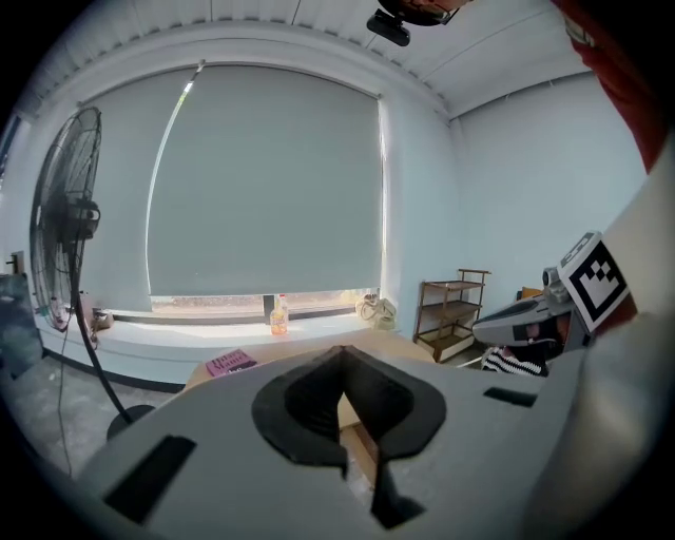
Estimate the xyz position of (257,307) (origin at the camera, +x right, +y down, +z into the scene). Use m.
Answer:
(-0.599, 0.289, 1.093)

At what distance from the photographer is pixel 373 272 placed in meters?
1.30

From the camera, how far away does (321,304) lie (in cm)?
135.3

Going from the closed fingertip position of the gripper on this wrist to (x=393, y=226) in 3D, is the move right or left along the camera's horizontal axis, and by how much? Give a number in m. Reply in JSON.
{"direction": "right", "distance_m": 0.437}

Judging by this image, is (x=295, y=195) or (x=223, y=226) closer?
(x=223, y=226)

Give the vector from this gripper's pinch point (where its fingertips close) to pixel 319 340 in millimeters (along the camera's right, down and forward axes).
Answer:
(-110, 316, 669)

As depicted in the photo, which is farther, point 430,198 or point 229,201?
point 430,198

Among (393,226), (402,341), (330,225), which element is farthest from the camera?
(393,226)

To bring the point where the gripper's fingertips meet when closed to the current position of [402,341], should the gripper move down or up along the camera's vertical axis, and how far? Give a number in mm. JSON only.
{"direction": "down", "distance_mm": 328}

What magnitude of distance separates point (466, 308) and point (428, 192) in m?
1.13

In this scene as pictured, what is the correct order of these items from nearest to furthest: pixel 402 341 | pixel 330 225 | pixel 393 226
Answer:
pixel 402 341, pixel 330 225, pixel 393 226

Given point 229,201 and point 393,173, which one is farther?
point 393,173

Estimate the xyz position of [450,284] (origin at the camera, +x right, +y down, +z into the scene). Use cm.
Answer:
(96.9, 13.6, 121.6)

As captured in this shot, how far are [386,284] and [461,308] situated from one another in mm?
784

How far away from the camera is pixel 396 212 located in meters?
1.20

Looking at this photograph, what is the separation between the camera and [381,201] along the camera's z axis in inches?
50.19

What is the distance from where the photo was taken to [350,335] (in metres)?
0.83

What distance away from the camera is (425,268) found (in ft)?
4.28

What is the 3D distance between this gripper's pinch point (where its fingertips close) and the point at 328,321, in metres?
1.12

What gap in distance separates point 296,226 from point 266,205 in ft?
0.78

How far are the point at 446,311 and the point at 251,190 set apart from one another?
1731 millimetres

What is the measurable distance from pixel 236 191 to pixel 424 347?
6.019 ft

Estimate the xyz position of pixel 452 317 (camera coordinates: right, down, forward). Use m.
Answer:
(0.888, 0.386, 1.062)

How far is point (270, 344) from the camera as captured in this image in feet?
2.30

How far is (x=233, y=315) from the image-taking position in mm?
998

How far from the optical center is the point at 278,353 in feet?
2.04

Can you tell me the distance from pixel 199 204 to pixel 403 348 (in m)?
1.39
